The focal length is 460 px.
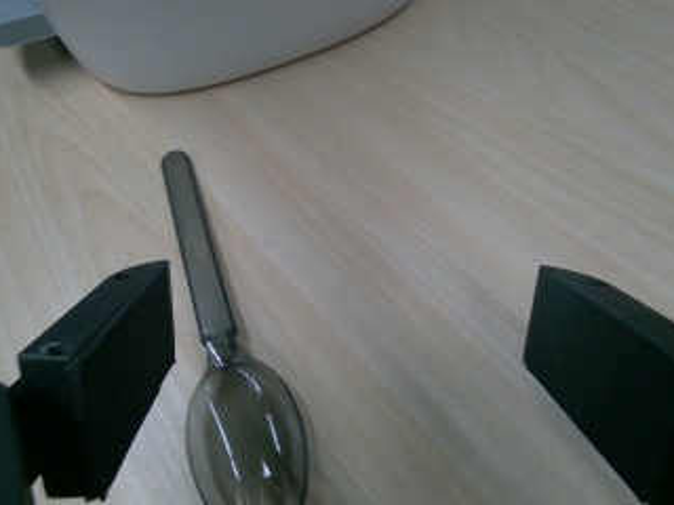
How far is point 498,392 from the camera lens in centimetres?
13.0

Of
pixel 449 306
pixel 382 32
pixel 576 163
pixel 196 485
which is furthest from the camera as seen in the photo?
pixel 382 32

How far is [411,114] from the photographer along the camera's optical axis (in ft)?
0.60

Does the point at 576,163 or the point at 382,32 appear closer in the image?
the point at 576,163

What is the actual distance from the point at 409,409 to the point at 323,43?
0.15 meters

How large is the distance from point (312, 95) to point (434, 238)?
8.3 cm

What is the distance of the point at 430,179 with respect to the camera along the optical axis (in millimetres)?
167

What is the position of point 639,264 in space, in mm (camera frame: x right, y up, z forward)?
(94, -4, 149)

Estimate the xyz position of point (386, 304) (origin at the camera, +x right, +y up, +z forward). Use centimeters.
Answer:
(1.5, -1.6, 14.3)

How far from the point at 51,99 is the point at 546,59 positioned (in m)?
0.22

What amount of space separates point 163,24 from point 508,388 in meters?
0.17

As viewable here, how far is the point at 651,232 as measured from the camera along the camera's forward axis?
154mm

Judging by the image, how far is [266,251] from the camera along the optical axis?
0.15m

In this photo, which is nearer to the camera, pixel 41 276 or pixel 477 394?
pixel 477 394

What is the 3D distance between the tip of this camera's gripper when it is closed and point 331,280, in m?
0.04

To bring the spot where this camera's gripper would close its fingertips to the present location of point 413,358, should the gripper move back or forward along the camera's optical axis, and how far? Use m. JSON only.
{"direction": "forward", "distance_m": 0.022}

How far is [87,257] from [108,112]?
0.07 metres

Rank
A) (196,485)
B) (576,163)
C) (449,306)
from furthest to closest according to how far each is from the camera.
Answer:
(576,163) > (449,306) > (196,485)

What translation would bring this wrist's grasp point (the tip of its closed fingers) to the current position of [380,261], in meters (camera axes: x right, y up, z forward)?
(0.013, 0.005, 0.038)

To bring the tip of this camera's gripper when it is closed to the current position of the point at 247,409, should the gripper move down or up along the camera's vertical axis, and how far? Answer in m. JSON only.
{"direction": "down", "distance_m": 0.033}

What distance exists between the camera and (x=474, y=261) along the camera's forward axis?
0.15 metres

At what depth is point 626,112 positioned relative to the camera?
7.10 inches

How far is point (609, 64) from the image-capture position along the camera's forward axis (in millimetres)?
194

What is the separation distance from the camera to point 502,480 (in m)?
0.12

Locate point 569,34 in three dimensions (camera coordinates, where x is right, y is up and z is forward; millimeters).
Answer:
(100, 94, 204)

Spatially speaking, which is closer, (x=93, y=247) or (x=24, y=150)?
(x=93, y=247)

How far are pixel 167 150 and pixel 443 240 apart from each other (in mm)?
112
